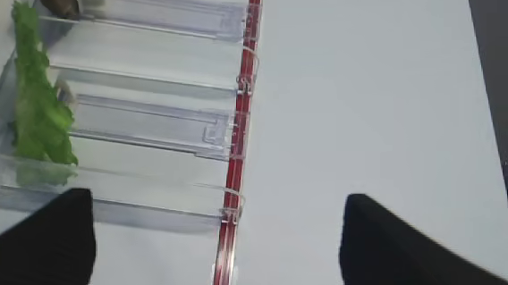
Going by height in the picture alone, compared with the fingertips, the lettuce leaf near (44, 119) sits higher.
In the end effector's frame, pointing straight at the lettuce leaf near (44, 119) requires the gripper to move down.
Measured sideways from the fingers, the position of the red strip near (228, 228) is 0.4 cm right.
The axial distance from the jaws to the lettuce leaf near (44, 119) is 13.0 cm.
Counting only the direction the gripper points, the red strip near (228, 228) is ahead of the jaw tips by 14.7 cm.
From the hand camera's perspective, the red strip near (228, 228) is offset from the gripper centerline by 10.9 cm down.
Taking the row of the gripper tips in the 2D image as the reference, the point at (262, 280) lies below it.
